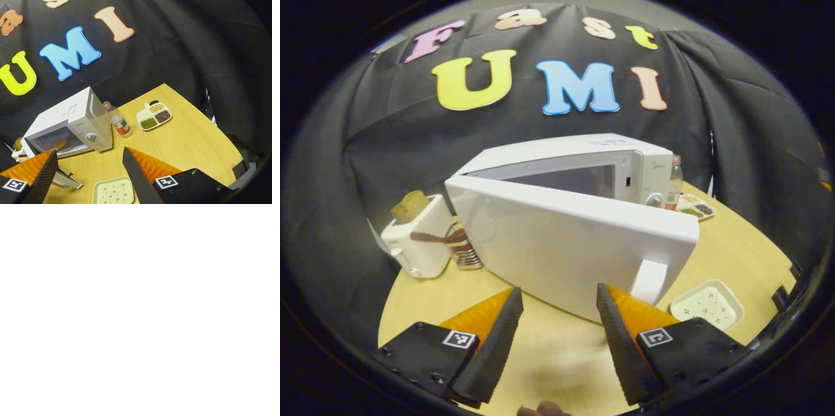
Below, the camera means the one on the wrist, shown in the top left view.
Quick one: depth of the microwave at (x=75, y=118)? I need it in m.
0.424 m
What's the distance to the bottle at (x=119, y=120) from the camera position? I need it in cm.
53.1 cm
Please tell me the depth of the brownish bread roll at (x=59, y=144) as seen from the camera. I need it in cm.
59.0 cm
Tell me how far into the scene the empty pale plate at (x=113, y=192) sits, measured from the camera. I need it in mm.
356 mm
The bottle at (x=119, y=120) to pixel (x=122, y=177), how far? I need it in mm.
256 mm
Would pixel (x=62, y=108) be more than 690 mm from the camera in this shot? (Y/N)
N
